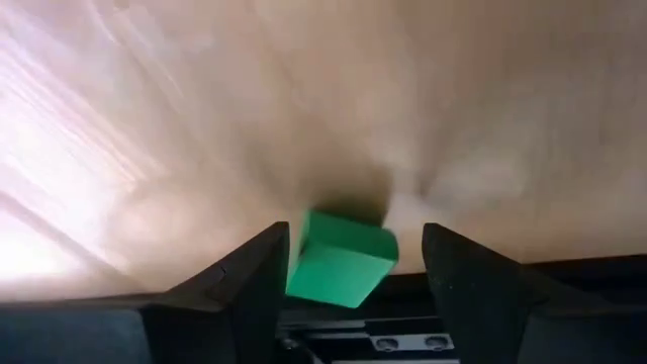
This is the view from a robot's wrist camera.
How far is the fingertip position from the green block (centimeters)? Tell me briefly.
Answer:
The gap between the jaw tips and the green block is about 0.8cm.
